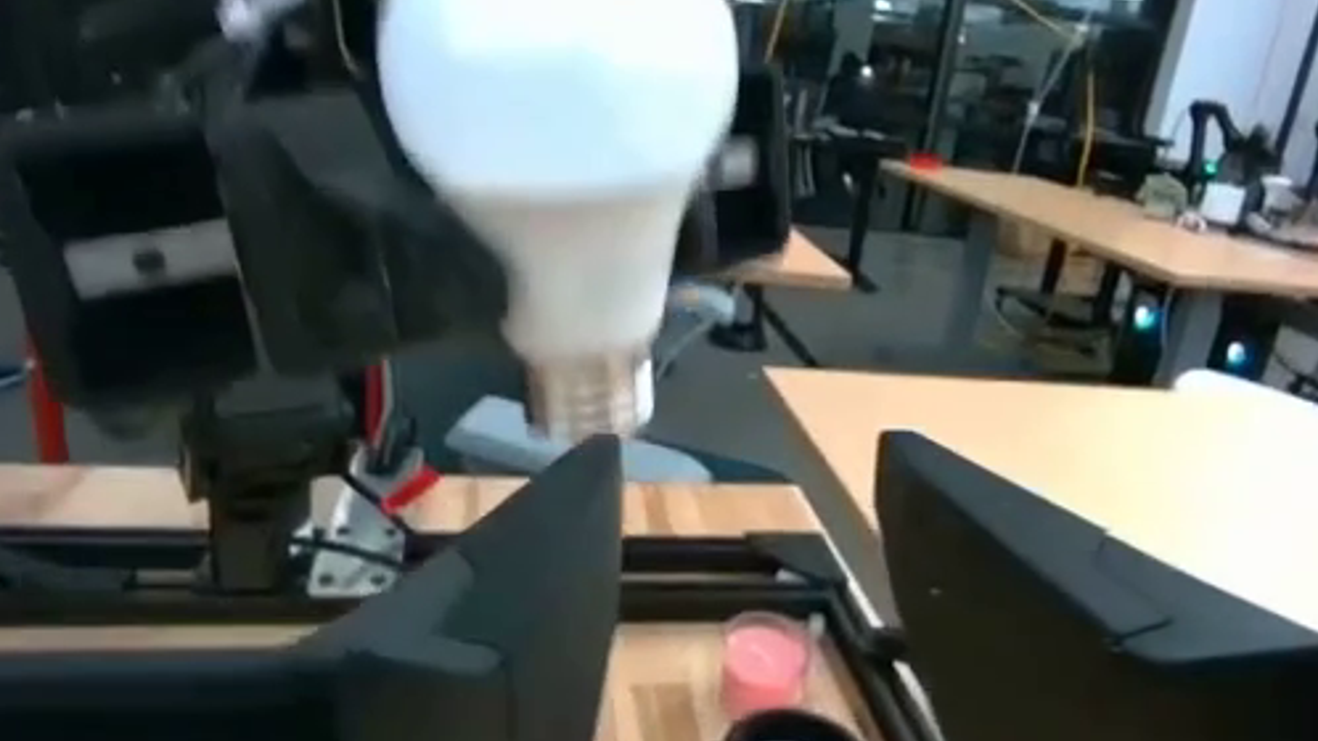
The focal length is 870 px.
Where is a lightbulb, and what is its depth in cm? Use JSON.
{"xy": [554, 33], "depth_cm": 11.9}
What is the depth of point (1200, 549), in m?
0.757
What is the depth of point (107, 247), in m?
0.177
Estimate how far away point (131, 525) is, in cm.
59.0
